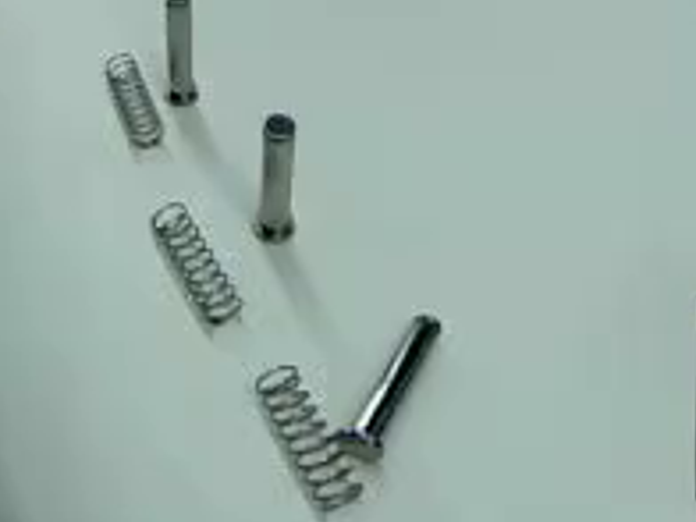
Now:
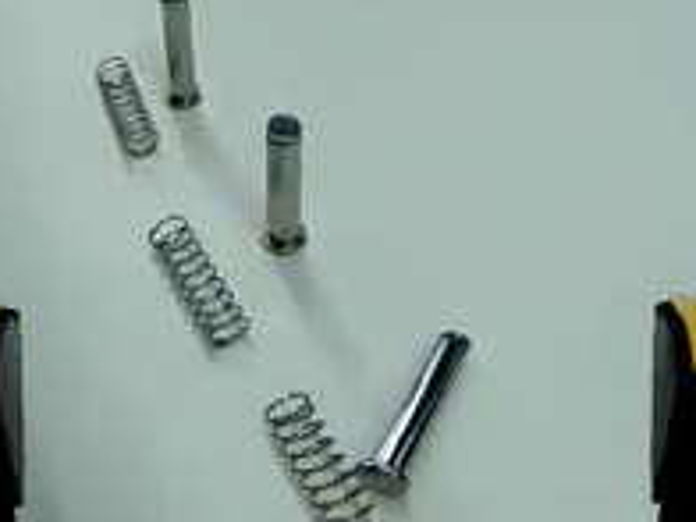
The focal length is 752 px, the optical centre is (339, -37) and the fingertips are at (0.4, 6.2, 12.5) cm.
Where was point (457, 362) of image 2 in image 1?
[429, 342]
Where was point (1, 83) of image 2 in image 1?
[9, 75]
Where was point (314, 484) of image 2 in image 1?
[299, 448]
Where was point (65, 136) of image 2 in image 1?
[70, 129]
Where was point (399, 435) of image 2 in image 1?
[375, 406]
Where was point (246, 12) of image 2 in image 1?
[241, 14]
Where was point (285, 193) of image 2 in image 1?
[278, 186]
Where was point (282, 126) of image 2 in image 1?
[278, 124]
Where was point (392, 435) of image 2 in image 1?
[369, 405]
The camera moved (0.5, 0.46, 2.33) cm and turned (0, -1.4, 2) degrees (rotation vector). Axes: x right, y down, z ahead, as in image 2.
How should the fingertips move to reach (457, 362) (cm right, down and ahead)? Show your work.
Same point in image 1: (429, 342)
Lens distortion: too large to triangulate
Depth by eye ≈ 21.3 cm
Right of the camera ≈ 3.7 cm
Down from the camera ≈ 12.7 cm
From the fingertips = (right, down, depth) - fingertips = (3.7, 12.7, 21.3) - (0.4, 6.2, 12.5) = (3.3, 6.5, 8.8) cm
Between the fingers? no
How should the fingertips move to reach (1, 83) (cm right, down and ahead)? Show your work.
Same point in image 1: (9, 75)
Lens distortion: large, but it mostly cancels out here
Without the rotation = (9, 75) rotated by (0, 1.4, -2) degrees = (35, 85)
Shift in x = 35 - 1 = 34 px
Pixels from centre = 35 - 339 = -304 px
Depth = (focal length × move right - pixels from centre × move ahead) / shift = (752 × 0.5 - (-304) × 2.33) / 34 = (376 - (-708.32)) / 34 = 1084.32 / 34 = 31.9 cm
Right of the camera ≈ -15.5 cm
Down from the camera ≈ 5.5 cm
From the fingertips = (right, down, depth) - fingertips = (-15.5, 5.5, 31.9) - (0.4, 6.2, 12.5) = (-15.9, -0.7, 19.4) cm
Between the fingers? no
